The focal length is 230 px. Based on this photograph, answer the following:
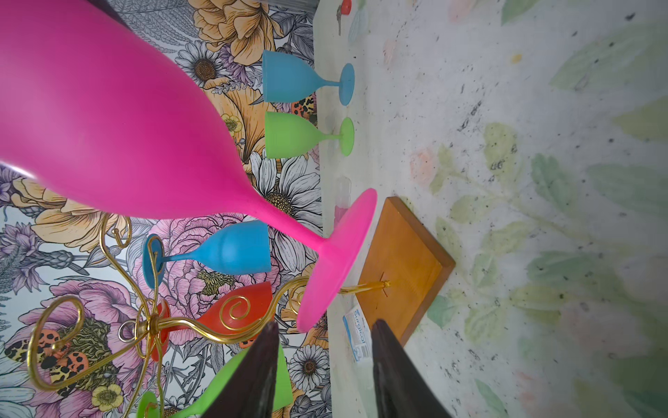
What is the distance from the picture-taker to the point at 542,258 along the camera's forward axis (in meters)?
0.177

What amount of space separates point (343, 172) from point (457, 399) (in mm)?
393

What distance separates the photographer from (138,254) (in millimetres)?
577

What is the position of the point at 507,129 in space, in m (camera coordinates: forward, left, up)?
(0.196, -0.151, 0.057)

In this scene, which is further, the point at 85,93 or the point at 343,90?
the point at 343,90

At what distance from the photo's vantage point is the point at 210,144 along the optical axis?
0.383ft

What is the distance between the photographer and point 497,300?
21.0 cm

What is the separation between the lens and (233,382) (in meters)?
0.066

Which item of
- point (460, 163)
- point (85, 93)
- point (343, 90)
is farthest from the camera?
point (343, 90)

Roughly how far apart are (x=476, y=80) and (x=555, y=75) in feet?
0.210

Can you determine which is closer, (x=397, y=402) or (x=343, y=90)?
(x=397, y=402)

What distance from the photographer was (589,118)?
0.489ft

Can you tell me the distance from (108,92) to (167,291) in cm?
64.9

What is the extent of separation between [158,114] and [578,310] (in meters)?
0.270

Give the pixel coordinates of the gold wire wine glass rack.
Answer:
[152,323]

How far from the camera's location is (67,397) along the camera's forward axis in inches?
20.92

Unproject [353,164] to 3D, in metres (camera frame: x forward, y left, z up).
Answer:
(0.477, -0.053, 0.071)

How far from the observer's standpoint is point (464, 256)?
0.240m
